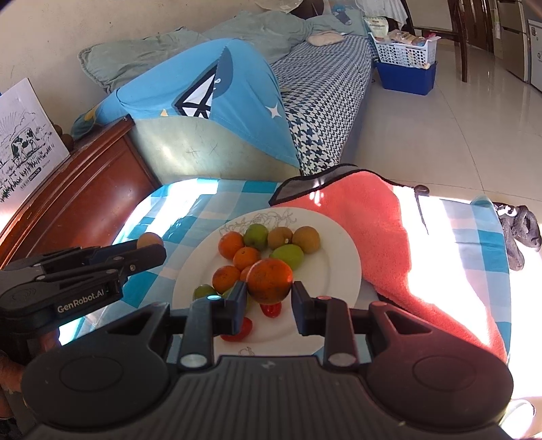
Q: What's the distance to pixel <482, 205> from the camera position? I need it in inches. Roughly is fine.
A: Roughly 9 in from the viewpoint.
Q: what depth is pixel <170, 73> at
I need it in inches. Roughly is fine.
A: Depth: 12 in.
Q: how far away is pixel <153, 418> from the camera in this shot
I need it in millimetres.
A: About 35 mm from the camera.
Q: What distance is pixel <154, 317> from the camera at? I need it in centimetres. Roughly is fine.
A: It's 8 cm away.
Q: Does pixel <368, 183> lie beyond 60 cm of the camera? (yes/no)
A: No
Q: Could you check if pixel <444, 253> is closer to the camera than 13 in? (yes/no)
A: Yes
